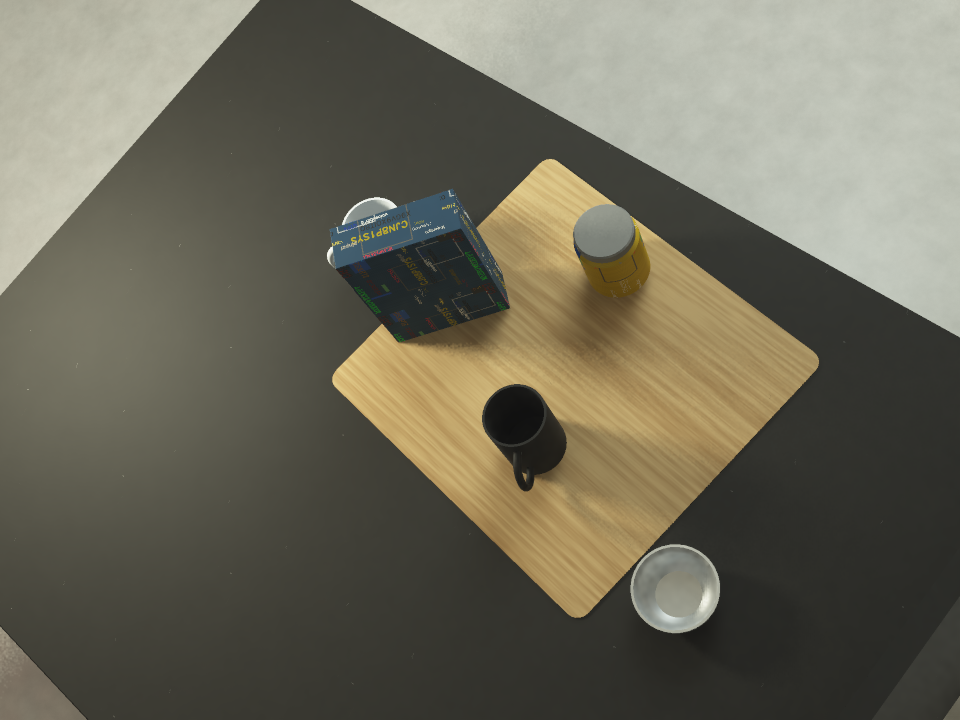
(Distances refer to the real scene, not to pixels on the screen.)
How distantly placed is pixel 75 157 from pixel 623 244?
1748 millimetres

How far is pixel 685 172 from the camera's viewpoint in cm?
241.2

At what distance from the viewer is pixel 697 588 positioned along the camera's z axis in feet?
4.79

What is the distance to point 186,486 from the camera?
1.71 metres

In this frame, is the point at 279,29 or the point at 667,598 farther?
the point at 279,29

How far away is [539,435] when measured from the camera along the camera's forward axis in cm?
147.8

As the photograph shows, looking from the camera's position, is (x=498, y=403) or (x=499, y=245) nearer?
(x=498, y=403)

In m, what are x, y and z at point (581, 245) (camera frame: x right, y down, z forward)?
(0.124, -0.140, 1.550)

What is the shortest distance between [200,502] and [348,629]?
11.20 inches

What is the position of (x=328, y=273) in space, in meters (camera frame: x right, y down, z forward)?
(-0.212, -0.121, 1.776)

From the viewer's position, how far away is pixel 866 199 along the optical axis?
2.29m

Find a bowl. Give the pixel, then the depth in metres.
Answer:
[675, 588], 1.467 metres

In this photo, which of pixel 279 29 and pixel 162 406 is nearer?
pixel 162 406

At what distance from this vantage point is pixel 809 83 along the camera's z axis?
2.41m

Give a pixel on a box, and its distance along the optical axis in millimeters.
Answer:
[420,266], 1533 millimeters

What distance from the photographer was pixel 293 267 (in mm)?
1797

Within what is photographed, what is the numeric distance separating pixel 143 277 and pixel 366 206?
394 millimetres

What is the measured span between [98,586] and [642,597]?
2.396 feet

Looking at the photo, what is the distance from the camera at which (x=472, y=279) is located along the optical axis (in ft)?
5.20
